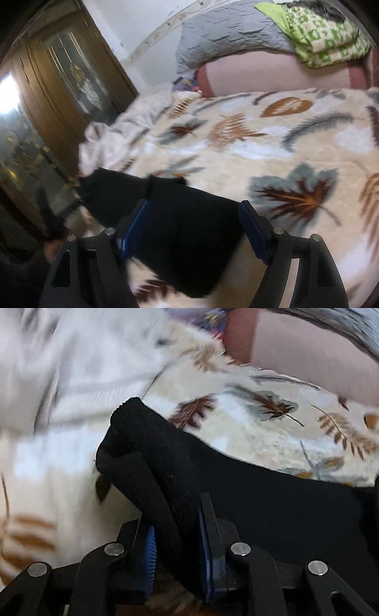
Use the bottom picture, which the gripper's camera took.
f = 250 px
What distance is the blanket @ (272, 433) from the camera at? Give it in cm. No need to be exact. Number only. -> 33
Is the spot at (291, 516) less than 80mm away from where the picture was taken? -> No.
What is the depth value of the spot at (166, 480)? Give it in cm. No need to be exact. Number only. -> 11
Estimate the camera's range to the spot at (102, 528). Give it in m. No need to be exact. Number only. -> 0.18
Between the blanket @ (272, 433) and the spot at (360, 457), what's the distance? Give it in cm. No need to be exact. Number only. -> 16
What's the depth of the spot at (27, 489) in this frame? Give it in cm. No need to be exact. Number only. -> 19
